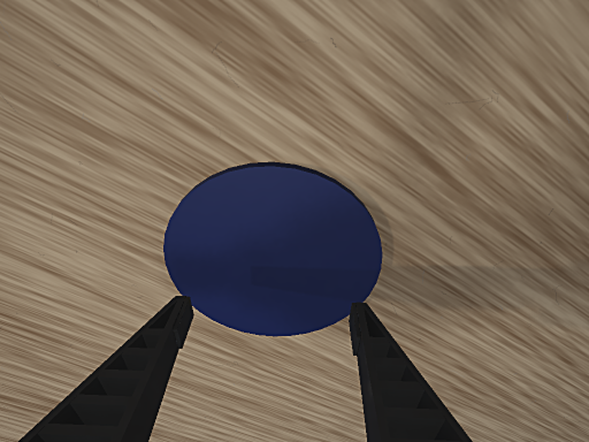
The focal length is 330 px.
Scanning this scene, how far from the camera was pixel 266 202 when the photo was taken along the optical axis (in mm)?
126

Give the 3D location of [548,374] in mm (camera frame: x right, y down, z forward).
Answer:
(145, 88, 190)

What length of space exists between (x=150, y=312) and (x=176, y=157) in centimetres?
8.8

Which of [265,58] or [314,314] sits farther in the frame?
[314,314]

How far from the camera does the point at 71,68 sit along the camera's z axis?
0.105 meters

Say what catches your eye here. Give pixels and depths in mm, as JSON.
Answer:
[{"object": "coaster", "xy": [273, 249], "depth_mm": 138}]

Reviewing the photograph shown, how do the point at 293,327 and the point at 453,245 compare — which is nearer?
the point at 453,245

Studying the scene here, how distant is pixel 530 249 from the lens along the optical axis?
141 mm

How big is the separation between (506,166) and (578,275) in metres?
0.073

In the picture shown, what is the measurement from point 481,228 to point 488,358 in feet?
0.300

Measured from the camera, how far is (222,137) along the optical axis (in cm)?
11.6

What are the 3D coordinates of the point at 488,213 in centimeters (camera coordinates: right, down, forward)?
(7.7, -0.3, 13.2)

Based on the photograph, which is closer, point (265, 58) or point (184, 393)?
point (265, 58)

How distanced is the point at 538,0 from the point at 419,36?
0.033 metres

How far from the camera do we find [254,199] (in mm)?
125

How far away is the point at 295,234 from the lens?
0.134m

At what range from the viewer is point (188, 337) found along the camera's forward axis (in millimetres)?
176

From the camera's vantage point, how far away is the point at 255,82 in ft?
0.349
